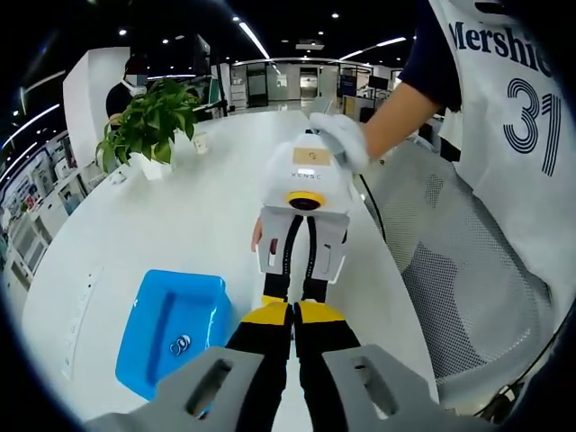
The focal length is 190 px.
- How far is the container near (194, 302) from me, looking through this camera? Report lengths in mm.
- The container near (194, 302) has a depth from the camera of 217 millimeters.
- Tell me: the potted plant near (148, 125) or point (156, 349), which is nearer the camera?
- Of the potted plant near (148, 125) and point (156, 349), the lower depth value goes to point (156, 349).
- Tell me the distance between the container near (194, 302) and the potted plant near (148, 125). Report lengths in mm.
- The segment joining the container near (194, 302) and the potted plant near (148, 125) has a length of 495 millimeters.
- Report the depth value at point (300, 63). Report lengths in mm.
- From the viewpoint of this photo, point (300, 63) is 4581 millimeters away.
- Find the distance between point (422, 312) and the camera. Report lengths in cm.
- Point (422, 312) appears at a camera distance of 20.8 centimeters.
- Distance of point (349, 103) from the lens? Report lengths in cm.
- The distance from the camera to point (349, 103) is 430.5 centimeters.
